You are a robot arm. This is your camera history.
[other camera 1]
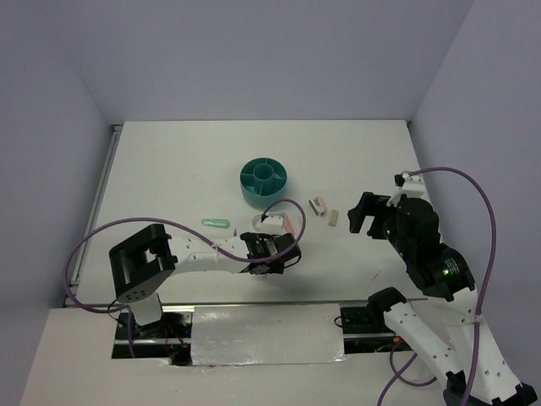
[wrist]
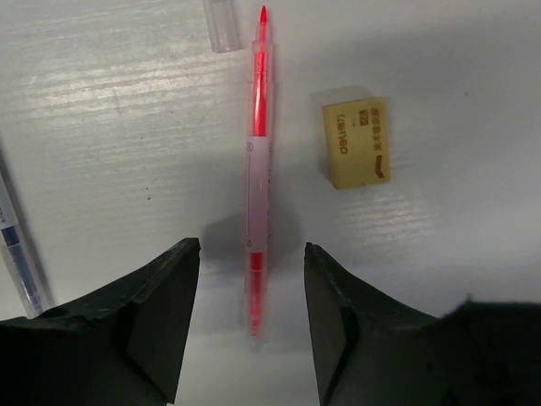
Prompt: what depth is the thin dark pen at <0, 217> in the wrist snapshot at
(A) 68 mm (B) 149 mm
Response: B

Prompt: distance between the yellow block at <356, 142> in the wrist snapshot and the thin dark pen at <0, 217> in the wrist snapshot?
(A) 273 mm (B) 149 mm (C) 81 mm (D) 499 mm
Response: B

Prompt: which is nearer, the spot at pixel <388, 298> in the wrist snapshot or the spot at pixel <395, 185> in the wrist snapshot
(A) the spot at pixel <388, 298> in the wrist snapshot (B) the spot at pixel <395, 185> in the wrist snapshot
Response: A

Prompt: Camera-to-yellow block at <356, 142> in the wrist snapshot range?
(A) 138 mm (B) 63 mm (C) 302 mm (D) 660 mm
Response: A

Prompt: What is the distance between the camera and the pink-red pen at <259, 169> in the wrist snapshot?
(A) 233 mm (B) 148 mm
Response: B

